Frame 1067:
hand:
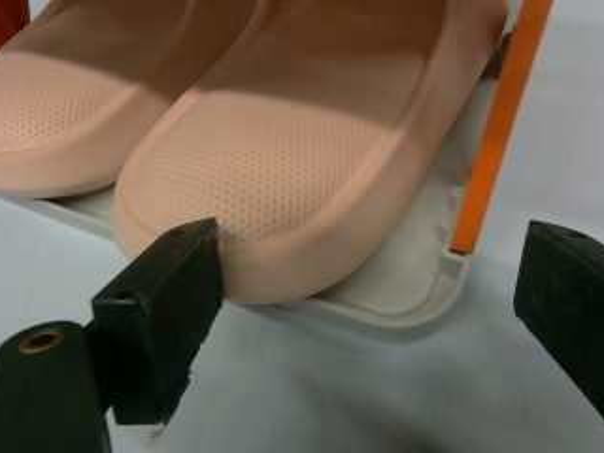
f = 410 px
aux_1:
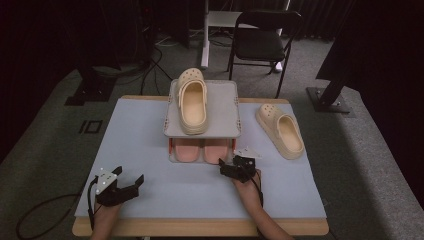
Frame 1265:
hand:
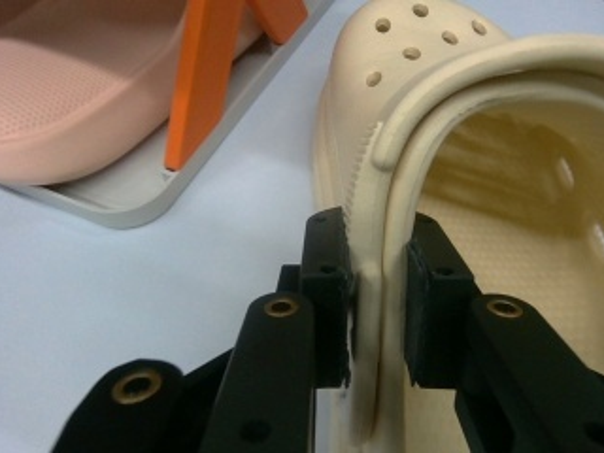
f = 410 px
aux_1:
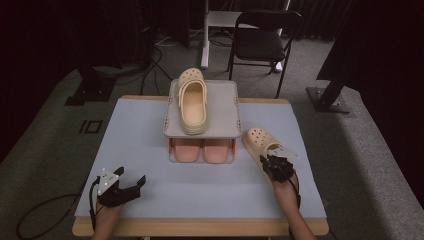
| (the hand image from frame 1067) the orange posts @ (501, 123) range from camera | 11 cm |
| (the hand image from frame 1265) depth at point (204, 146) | 20 cm |
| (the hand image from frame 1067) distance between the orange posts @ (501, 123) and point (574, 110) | 9 cm |
